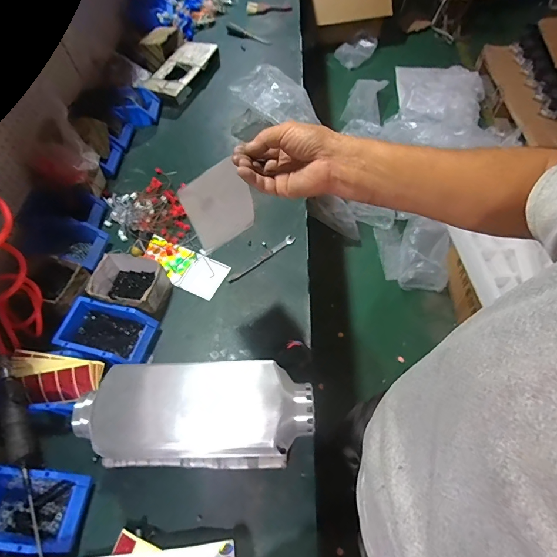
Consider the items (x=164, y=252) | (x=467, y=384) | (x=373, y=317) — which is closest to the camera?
(x=467, y=384)

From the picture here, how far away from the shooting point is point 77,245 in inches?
37.95

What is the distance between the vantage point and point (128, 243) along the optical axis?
1004 mm

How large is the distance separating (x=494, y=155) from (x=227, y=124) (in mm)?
1011

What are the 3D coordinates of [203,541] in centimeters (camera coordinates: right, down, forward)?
(-12.7, 44.6, 61.2)

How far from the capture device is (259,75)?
3.984 feet

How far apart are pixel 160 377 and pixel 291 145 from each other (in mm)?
403

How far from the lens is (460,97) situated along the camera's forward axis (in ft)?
6.614

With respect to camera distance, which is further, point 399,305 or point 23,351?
point 399,305

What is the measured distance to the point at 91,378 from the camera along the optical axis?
2.303 feet

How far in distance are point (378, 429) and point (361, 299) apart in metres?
1.278

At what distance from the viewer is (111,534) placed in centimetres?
62.6

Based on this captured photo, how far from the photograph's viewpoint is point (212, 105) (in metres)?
1.281

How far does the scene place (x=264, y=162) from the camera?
0.487 metres

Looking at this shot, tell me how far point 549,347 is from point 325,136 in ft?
0.976

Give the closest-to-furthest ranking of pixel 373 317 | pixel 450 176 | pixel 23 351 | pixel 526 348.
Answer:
pixel 526 348 < pixel 450 176 < pixel 23 351 < pixel 373 317

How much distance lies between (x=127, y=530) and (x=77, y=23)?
62.27 inches

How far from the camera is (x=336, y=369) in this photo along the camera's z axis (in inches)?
58.62

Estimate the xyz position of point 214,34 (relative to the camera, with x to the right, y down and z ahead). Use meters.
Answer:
(-0.279, -1.068, 1.578)

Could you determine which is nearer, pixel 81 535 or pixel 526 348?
pixel 526 348

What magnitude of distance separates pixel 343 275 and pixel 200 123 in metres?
0.906

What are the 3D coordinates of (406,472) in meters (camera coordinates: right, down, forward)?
(0.114, 0.173, 0.322)

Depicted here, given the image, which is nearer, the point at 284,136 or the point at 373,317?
the point at 284,136
